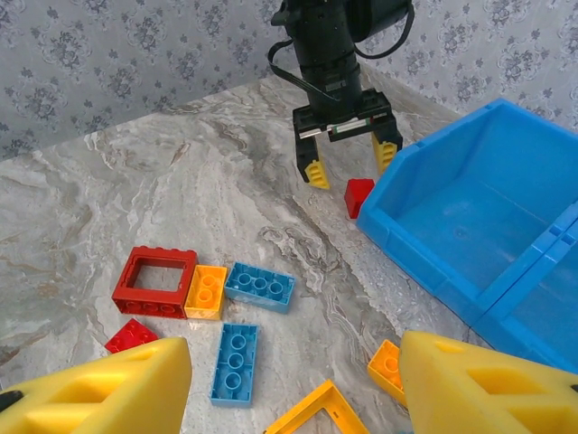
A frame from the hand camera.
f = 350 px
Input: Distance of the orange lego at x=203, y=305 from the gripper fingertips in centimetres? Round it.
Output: Around 25 centimeters
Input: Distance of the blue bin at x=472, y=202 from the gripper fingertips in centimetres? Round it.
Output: Around 45 centimeters
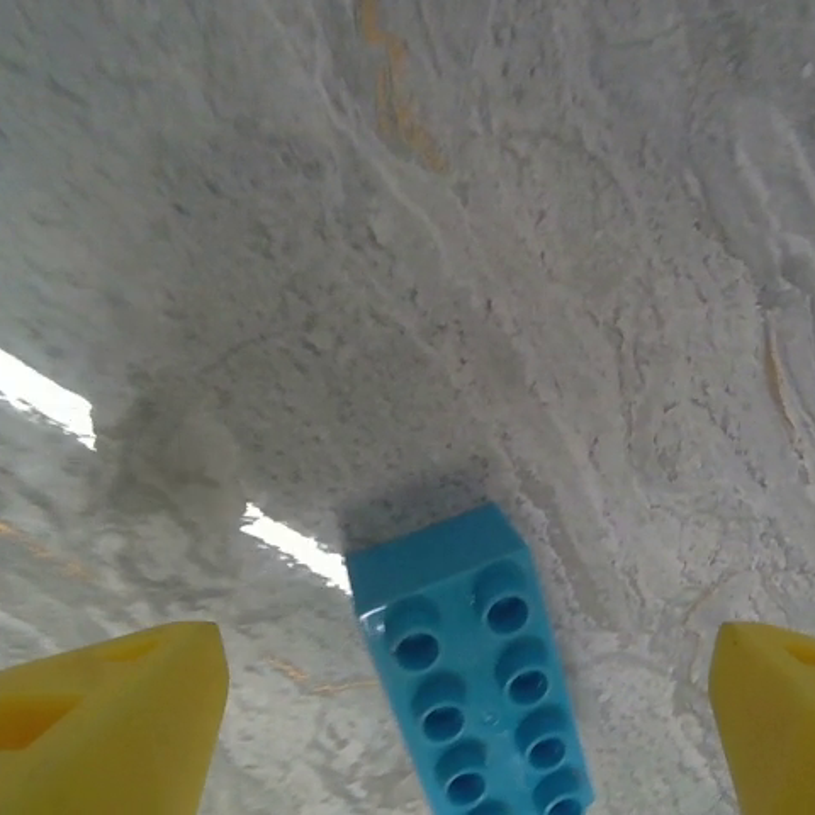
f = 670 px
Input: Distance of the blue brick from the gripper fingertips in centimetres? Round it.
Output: Around 2 centimeters
